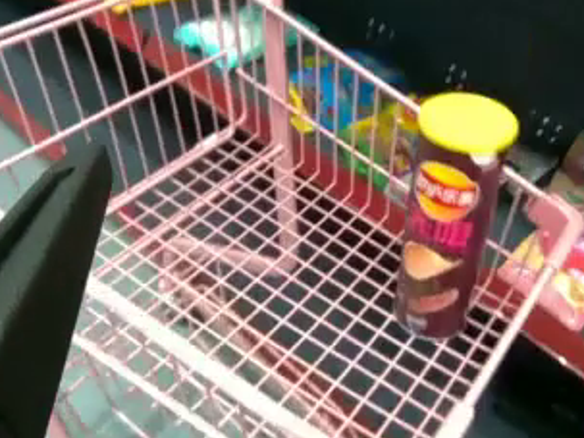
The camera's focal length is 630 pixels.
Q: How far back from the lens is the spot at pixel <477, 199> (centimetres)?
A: The depth is 41.5 centimetres.
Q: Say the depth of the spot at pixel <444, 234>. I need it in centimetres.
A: I'd say 44.5 centimetres.
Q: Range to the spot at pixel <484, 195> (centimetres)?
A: The camera is 41.2 centimetres from the spot at pixel <484, 195>.
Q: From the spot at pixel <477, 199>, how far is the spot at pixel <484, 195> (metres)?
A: Roughly 0.006 metres in a straight line.
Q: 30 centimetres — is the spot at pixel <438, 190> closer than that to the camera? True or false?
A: false
